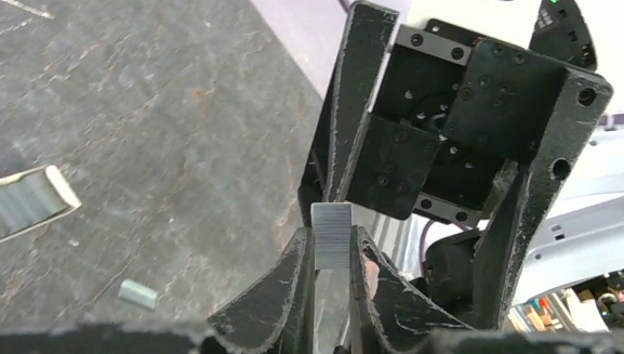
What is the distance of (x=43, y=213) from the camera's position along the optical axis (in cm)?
27.9

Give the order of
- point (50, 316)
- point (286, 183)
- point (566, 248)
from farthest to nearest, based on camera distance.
point (286, 183) > point (566, 248) > point (50, 316)

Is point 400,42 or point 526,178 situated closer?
point 526,178

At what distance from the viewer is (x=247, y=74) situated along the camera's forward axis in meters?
0.564

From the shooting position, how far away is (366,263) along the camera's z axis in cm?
10.8

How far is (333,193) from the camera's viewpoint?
0.620ft

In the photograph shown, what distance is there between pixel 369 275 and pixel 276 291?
2.1 centimetres

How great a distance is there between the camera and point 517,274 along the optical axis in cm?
17.6

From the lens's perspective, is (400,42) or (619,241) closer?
(400,42)

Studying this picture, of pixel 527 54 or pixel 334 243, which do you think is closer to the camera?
pixel 334 243

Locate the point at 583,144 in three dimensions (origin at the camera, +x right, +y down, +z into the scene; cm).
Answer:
(11.6, -1.4, 19.2)

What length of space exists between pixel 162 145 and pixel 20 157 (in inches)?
4.57

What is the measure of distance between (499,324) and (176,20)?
45.1cm

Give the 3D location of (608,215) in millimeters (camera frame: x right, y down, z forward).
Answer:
(263, 35, 398)

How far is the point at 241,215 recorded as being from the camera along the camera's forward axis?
43.1 cm

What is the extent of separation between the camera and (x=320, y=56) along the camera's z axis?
0.718 meters

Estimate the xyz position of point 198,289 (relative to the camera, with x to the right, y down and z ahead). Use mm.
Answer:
(-84, 84, 352)

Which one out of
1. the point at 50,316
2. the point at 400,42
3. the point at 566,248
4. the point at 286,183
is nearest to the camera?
the point at 400,42

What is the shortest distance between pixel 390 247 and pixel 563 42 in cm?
42.4

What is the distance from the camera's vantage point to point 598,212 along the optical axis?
0.403 meters

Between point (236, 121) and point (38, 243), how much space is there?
0.827 ft

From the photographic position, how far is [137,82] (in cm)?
40.9

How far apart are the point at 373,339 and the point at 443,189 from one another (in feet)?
0.626
